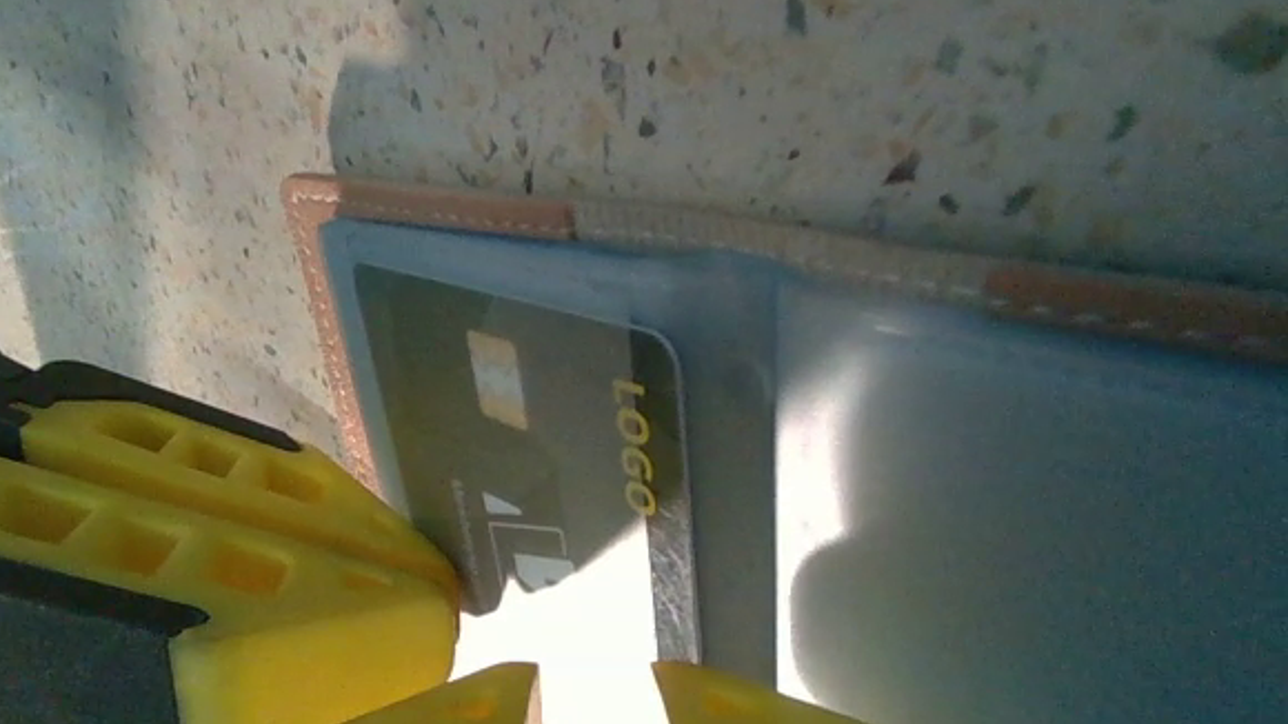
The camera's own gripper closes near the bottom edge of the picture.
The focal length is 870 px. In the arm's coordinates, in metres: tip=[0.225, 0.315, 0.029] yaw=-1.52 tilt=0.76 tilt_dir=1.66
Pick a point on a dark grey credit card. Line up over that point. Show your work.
Dark grey credit card: at (529, 416)
Where the gripper would land: (676, 634)
Error right in the image ≈ -0.021 m
Error up in the image ≈ 0.022 m
Image right, in the arm's axes = (cos(yaw), sin(yaw)) = (cos(-1.52), sin(-1.52)) = (0.051, -0.999)
Image up, in the arm's axes = (-sin(yaw), cos(yaw)) = (0.999, 0.051)
Move = error right × image right + error up × image up = -0.021 × (0.051, -0.999) + 0.022 × (0.999, 0.051) = (0.021, 0.022) m
New position = tip + move = (0.225, 0.315) + (0.021, 0.022) = (0.246, 0.337) m
Length of the move = √(0.021² + 0.022²) = 0.030 m
Lined up to begin with (within 0.02 m)? 0.030 ≥ 0.02, so no
